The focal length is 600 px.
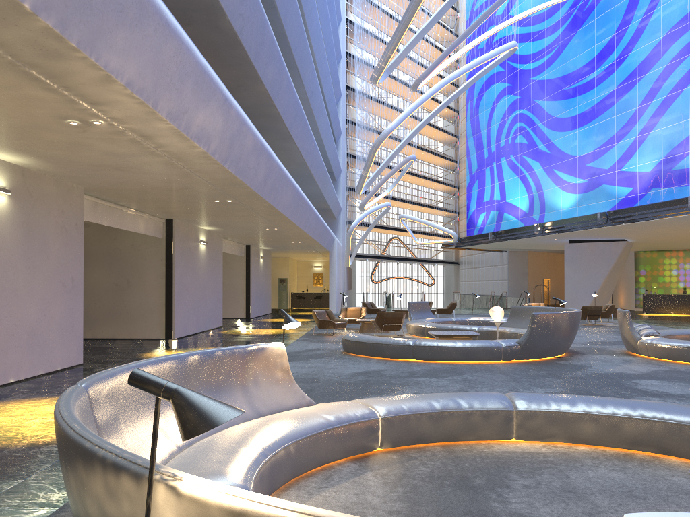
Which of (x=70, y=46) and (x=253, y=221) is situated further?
(x=253, y=221)

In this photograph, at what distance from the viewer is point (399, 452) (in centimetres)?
544

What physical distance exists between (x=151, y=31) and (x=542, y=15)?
107ft

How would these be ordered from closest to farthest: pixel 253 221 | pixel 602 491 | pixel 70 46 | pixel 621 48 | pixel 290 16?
pixel 602 491, pixel 70 46, pixel 290 16, pixel 253 221, pixel 621 48

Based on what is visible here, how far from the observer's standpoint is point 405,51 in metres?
21.1

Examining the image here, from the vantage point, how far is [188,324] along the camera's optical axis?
59.9 ft

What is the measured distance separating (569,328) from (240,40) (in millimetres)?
8639

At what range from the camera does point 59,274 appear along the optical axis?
35.2 feet

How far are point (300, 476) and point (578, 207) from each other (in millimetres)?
28620

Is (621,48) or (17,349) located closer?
(17,349)

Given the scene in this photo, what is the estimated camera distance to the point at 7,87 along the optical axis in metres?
5.80

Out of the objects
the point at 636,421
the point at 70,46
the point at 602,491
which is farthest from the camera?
the point at 636,421

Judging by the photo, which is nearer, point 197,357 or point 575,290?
point 197,357

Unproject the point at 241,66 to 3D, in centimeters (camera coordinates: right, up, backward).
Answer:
(-246, 504, -1420)

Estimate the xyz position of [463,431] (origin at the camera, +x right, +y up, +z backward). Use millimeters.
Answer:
(1123, -1439, -5638)

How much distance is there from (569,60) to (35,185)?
28.5m

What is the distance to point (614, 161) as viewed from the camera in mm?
27557

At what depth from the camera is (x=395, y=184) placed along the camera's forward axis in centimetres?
3239

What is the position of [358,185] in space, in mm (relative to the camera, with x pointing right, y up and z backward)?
(633, 4505, -28768)

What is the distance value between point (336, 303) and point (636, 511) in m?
29.8

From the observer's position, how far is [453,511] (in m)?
4.01

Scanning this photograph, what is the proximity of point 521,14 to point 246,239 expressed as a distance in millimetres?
14727

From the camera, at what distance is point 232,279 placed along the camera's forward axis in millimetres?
27887
